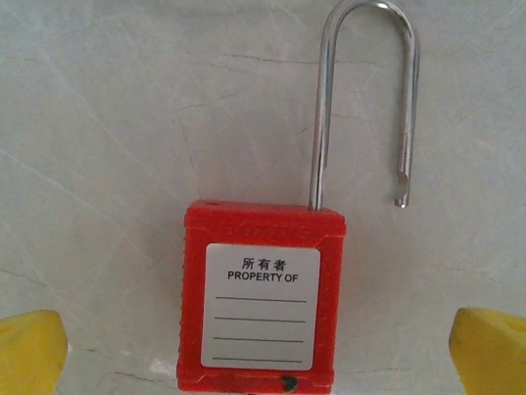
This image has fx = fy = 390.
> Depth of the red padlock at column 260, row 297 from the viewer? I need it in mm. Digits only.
92
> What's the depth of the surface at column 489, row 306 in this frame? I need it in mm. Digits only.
120
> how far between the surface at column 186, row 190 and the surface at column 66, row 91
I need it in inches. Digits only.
1.7
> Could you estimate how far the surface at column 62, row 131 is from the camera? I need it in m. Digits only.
0.104
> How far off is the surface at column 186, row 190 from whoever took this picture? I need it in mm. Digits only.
108
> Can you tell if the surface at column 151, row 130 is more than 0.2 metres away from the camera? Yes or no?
no
